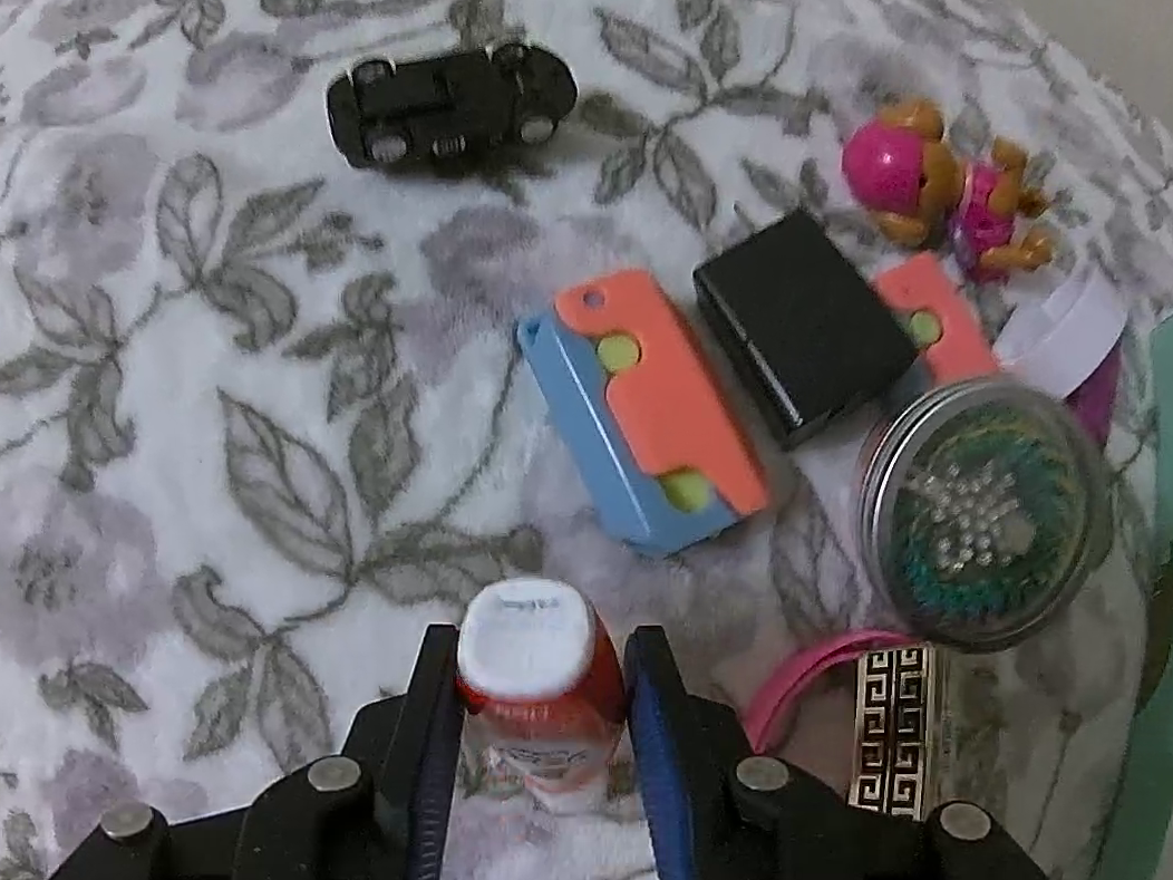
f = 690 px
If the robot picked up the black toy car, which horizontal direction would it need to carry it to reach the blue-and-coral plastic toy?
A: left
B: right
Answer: B
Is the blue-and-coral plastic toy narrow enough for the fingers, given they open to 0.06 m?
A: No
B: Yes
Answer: B
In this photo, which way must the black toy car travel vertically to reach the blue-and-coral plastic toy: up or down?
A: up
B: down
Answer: B
